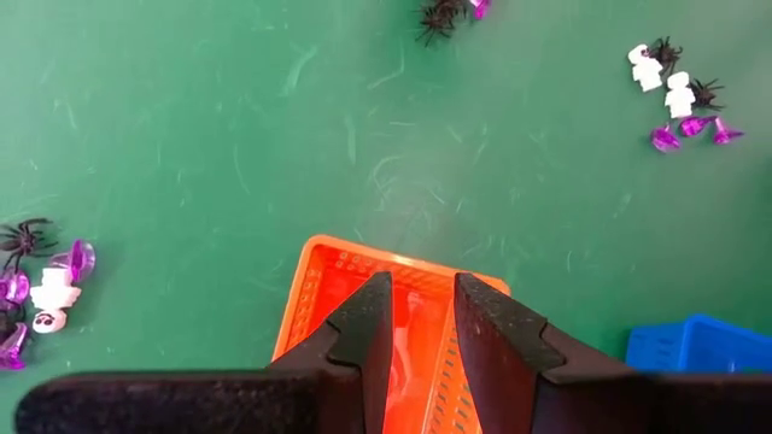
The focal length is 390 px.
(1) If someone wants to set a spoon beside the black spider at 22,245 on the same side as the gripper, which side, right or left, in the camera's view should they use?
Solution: Right.
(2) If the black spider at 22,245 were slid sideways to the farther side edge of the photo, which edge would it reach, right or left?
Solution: Right.
